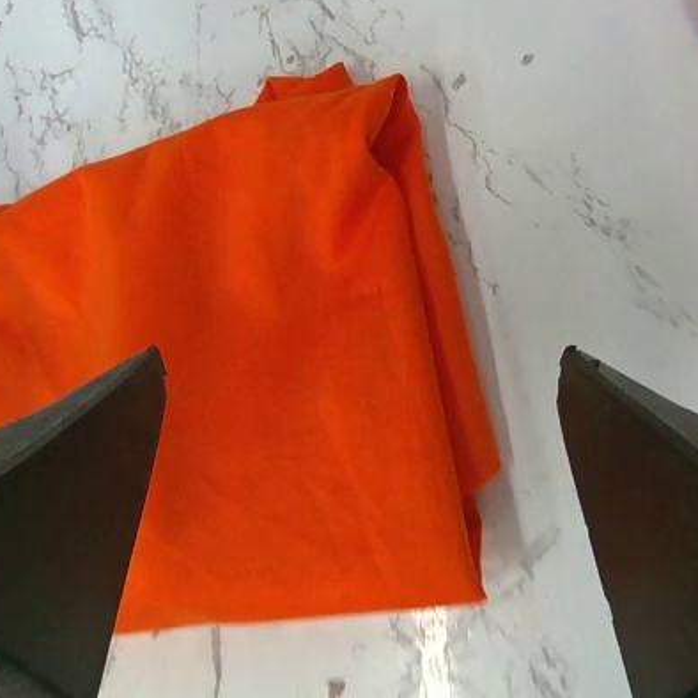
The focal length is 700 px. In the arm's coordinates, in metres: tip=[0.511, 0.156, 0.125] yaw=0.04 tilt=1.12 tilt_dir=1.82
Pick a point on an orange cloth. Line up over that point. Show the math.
Orange cloth: pixel (263, 245)
Going straight down, the gripper lands at: (474, 390)
Gap right in the image ≈ -0.073 m
Gap up in the image ≈ 0.054 m
Image right, in the arm's axes = (cos(yaw), sin(yaw)) = (cos(0.04), sin(0.04)) = (0.999, 0.040)
Image up, in the arm's axes = (-sin(yaw), cos(yaw)) = (-0.040, 0.999)
Move = gap right × image right + gap up × image up = -0.073 × (0.999, 0.040) + 0.054 × (-0.040, 0.999) = (-0.075, 0.051) m
Goal = tip + move = (0.511, 0.156) + (-0.075, 0.051) = (0.436, 0.207) m
Distance to move = √((-0.075)² + 0.051²) = 0.091 m
Lined up already (within 0.02 m)? 0.091 ≥ 0.02, so no
